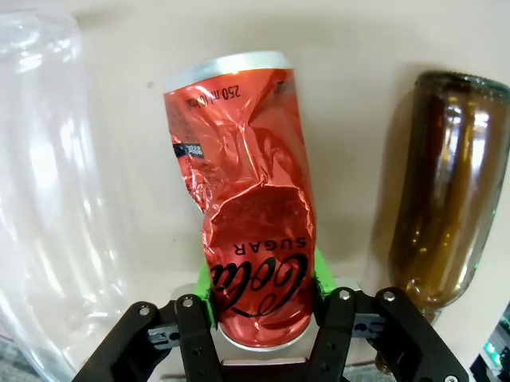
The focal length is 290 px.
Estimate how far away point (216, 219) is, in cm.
10.2
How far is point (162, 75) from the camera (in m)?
0.12
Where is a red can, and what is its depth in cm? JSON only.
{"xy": [233, 111], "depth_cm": 9.1}
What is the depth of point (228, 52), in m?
0.12
